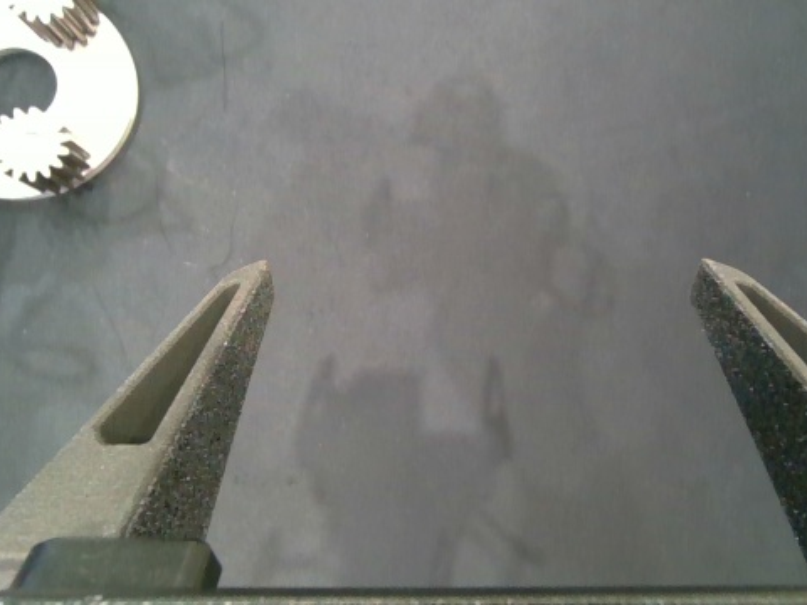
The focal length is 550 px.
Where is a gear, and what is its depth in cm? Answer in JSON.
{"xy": [46, 160], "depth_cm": 30.2}
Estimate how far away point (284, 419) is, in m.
0.338
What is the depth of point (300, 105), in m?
0.357
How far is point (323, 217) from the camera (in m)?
0.352
